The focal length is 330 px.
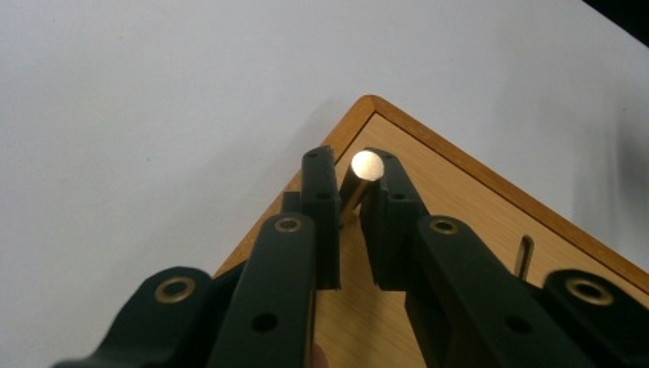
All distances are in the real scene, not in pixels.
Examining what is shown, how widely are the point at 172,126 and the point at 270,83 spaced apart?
48 mm

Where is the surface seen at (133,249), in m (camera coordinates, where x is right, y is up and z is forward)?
(-0.062, -0.021, 0.107)

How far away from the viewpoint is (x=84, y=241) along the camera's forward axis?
0.340ft

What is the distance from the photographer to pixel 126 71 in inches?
5.20

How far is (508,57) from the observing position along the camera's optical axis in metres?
0.230

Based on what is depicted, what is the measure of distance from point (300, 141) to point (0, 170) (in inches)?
3.99

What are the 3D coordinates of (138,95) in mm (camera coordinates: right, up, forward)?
(-73, 35, 130)

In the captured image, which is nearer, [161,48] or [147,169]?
[147,169]

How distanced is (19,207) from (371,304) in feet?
0.362

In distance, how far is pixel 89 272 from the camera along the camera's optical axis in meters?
0.101

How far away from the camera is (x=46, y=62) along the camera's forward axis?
0.124 meters

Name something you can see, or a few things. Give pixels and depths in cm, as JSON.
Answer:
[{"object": "board", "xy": [459, 200], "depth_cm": 12.0}, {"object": "short brass peg", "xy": [366, 164], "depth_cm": 8.9}]

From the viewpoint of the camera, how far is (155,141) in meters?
0.124

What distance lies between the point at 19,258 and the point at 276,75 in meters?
0.115

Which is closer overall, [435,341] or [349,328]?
[435,341]

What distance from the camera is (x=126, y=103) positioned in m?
0.127

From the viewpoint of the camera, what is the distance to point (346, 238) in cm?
9.9

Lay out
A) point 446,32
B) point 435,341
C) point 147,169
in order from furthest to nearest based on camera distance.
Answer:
point 446,32
point 147,169
point 435,341
